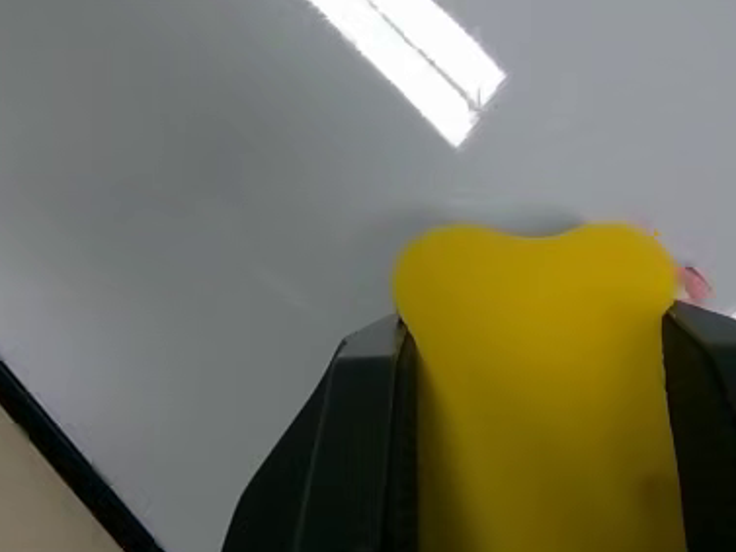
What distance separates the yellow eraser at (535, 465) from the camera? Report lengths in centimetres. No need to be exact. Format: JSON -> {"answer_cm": 8}
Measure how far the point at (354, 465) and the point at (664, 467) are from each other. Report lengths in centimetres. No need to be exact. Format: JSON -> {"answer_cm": 4}
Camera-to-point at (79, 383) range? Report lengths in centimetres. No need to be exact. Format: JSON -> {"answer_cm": 11}
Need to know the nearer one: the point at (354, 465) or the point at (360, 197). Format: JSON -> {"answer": "point at (354, 465)"}
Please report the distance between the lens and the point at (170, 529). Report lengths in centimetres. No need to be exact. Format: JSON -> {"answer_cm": 10}
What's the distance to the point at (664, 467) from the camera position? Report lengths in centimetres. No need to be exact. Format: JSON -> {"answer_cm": 8}
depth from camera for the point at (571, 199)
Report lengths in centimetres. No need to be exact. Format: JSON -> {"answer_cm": 11}
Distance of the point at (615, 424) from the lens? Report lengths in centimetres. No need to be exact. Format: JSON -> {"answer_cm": 9}
